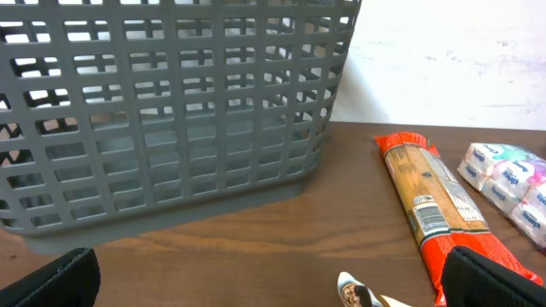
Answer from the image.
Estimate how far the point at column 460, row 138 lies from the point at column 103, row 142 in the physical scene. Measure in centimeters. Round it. 58 centimetres
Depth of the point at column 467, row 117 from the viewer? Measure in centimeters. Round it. 61 centimetres
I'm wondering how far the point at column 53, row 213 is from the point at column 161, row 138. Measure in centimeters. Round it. 11 centimetres
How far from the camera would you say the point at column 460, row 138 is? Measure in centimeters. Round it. 58 centimetres
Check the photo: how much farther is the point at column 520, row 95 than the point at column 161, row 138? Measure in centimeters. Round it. 31 centimetres
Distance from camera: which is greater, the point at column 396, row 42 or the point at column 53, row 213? the point at column 396, row 42
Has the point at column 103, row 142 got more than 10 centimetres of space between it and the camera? yes
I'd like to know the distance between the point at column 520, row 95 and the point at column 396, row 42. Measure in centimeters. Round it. 27 centimetres
